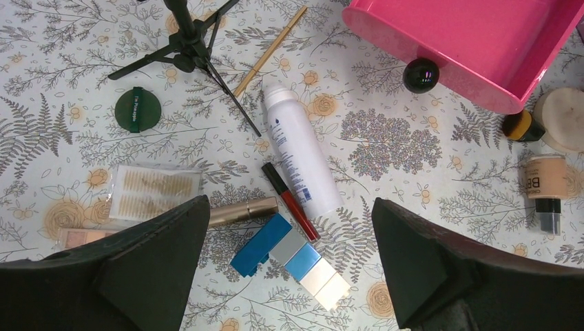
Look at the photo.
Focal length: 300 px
<question>distance from the spot at <258, 318> to the spot at <384, 36> in cm? Round it.</question>
<answer>31cm</answer>
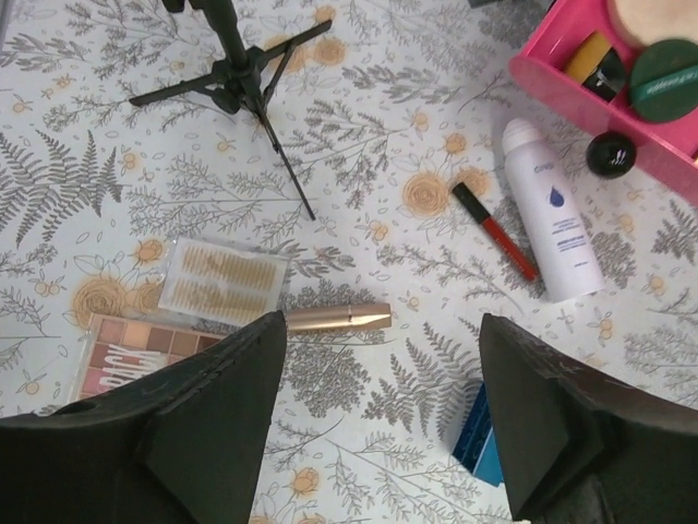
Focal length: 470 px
<question>distance from the spot at <315, 438> to the spot at <494, 350> in cm? Round it.</question>
<answer>27cm</answer>
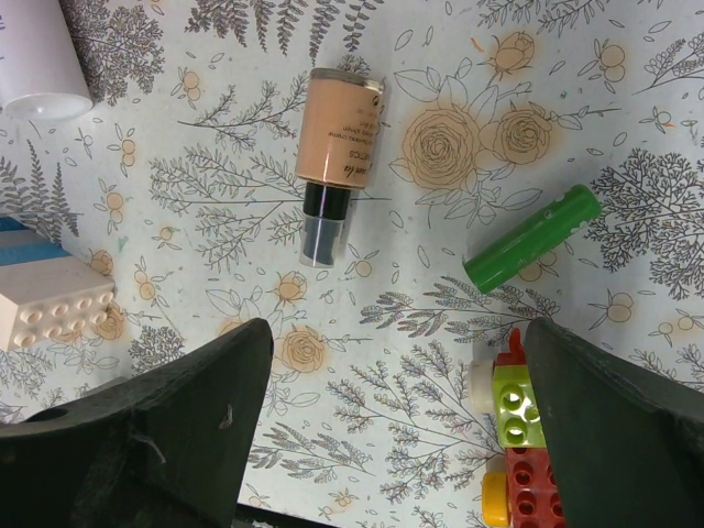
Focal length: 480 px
<question>distance from the spot at <424, 398> to the spot at <695, 316> in cm? Round it.</question>
<answer>14cm</answer>
